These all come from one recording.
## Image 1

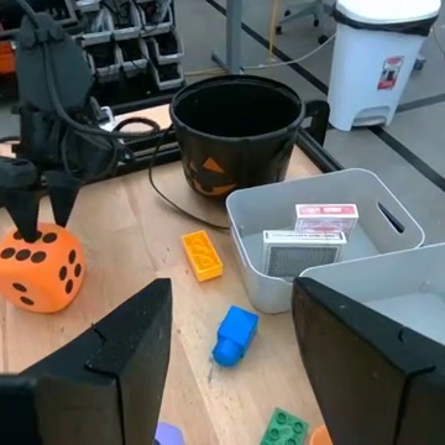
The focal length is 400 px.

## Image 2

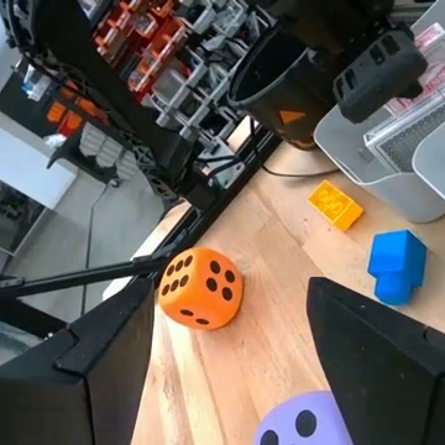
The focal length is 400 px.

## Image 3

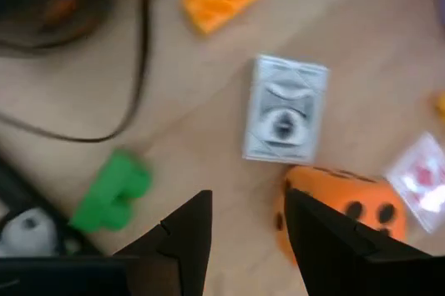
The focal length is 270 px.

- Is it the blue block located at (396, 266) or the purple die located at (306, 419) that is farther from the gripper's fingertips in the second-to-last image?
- the blue block
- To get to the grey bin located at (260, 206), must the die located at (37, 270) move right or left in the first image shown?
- right
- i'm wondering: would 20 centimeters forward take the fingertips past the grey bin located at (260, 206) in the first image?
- no
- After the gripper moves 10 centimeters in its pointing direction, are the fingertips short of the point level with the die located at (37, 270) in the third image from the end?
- yes
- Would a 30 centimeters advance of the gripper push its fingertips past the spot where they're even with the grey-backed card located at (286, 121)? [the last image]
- yes
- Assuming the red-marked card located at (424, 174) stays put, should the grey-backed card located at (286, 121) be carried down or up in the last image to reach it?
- down
